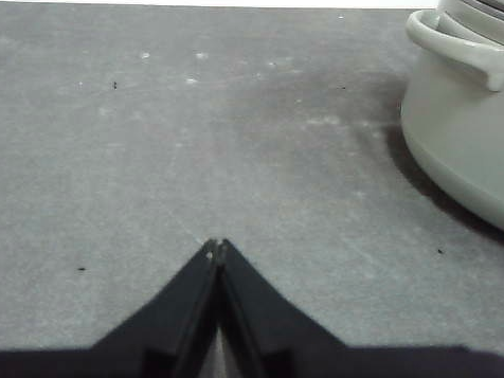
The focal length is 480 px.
Q1. fingertips to the pot @ x=485, y=115, forward component along the gripper's axis only in mm?
A1. 161 millimetres

Q2. Does the pot @ x=485, y=115 lie on the left-hand or right-hand side of the gripper?
A2. right

